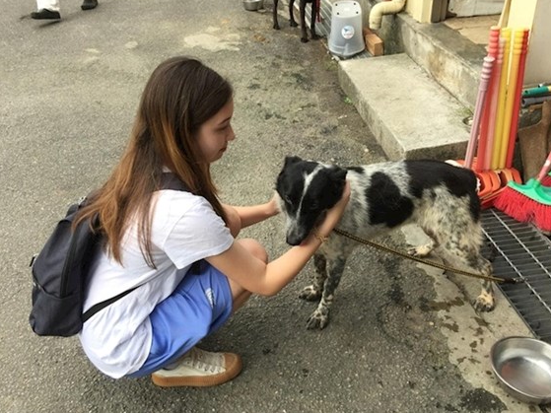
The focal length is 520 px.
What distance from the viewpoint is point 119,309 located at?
7.08 ft

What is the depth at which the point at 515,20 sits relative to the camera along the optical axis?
3.67 metres

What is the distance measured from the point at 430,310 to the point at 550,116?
1.72 metres

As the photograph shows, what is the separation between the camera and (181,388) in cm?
253

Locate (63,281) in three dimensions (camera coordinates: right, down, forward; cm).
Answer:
(-82, 29, 204)

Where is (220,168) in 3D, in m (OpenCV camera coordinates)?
(-0.45, -0.31, 4.28)

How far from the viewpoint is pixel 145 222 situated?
1.92 meters

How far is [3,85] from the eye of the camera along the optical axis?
19.4 ft

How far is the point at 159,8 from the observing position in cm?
806

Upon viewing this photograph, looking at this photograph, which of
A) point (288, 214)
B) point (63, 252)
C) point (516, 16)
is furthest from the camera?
point (516, 16)

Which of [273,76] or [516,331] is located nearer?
[516,331]

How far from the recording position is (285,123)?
4.84 m

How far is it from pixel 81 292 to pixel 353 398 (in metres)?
1.32

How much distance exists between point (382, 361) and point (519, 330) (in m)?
0.76

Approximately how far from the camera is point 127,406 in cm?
246

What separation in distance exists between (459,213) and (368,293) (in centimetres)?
70

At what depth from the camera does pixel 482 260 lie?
114 inches

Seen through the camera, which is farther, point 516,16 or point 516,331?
point 516,16

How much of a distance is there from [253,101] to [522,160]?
8.63 ft

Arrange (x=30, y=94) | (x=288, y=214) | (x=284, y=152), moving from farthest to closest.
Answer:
(x=30, y=94)
(x=284, y=152)
(x=288, y=214)

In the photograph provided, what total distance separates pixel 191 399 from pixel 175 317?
482mm

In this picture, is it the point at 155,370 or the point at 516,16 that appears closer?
the point at 155,370

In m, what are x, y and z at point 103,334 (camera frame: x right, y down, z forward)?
(-0.71, 0.53, 2.15)
